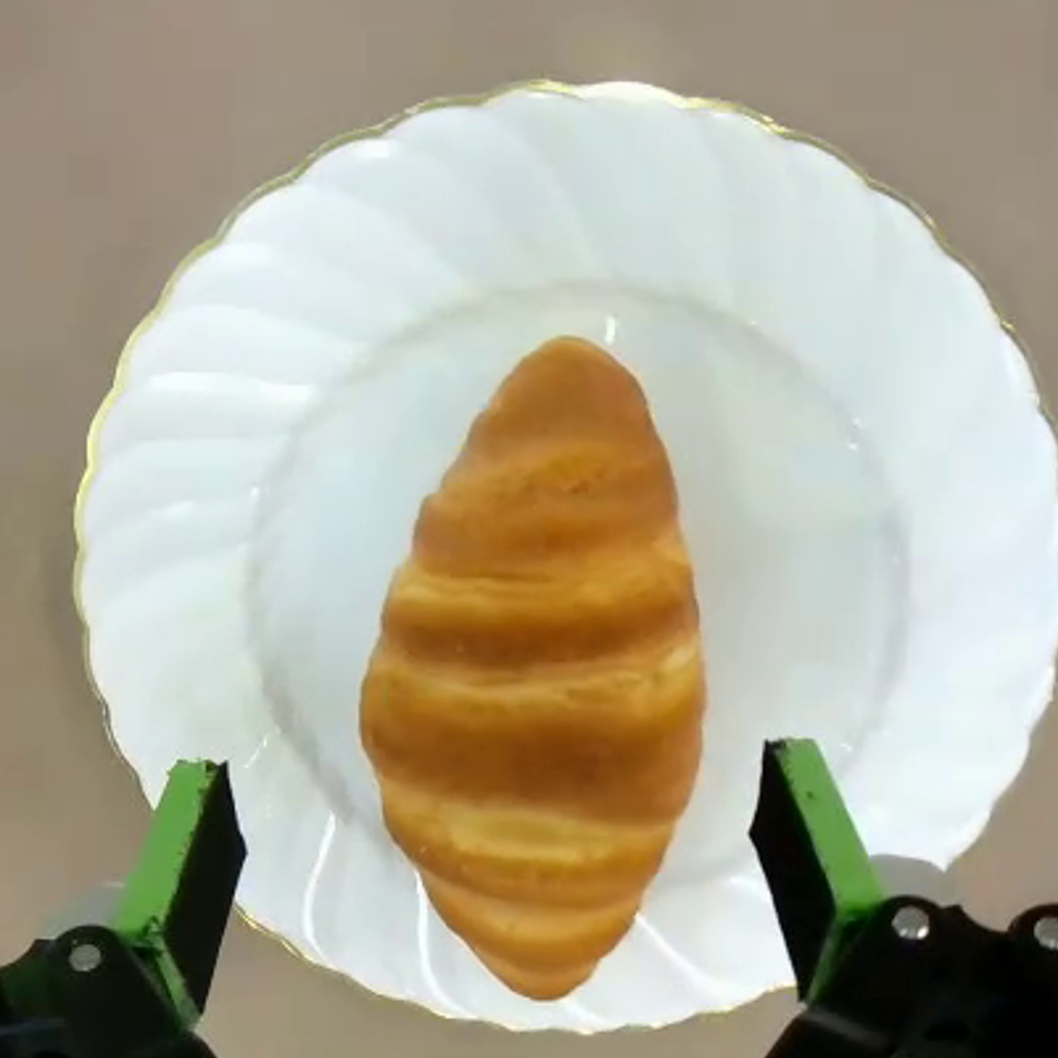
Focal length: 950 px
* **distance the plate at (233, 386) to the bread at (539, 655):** 8.4 cm
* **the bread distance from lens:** 16.4 cm
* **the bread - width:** 6.3 cm
